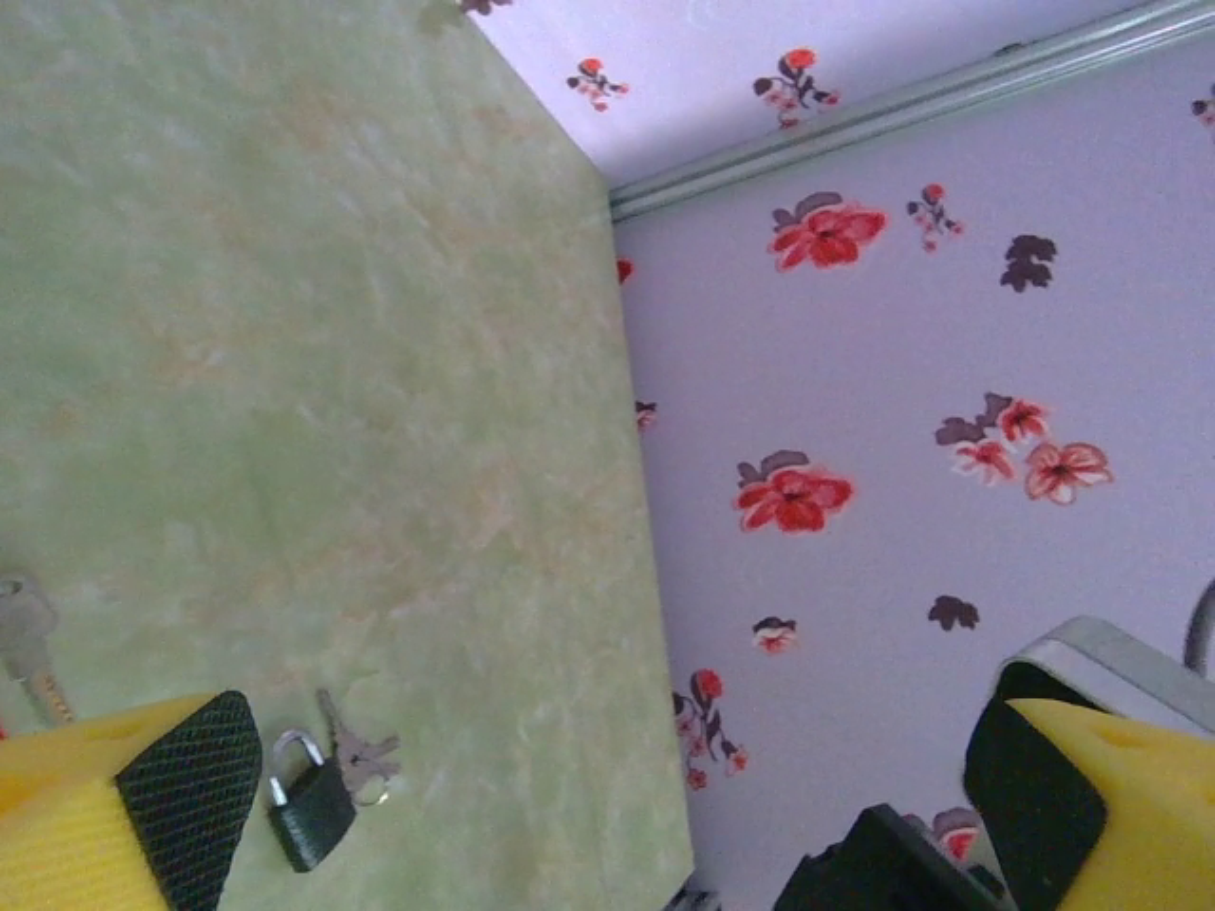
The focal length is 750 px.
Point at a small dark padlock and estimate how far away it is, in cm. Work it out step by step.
Position in the image: (314, 811)
Edges: (282, 734), (328, 853)
Size in the image = sqrt((328 - 282)**2 + (853 - 734)**2) = 128 px
Physical size ~ 5.0 cm
Depth = focal length * physical size / size in the image = 750 * 5.0 / 128 = 29.3 cm
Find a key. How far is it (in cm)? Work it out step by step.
Position in the image: (27, 615)
Edges: (18, 578), (42, 720)
Size in the image = sqrt((42 - 18)**2 + (720 - 578)**2) = 144 px
Physical size ~ 4.3 cm
Depth = focal length * physical size / size in the image = 750 * 4.3 / 144 = 22.4 cm
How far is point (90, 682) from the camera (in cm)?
23.5
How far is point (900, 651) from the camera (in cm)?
69.4
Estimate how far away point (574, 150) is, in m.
0.750
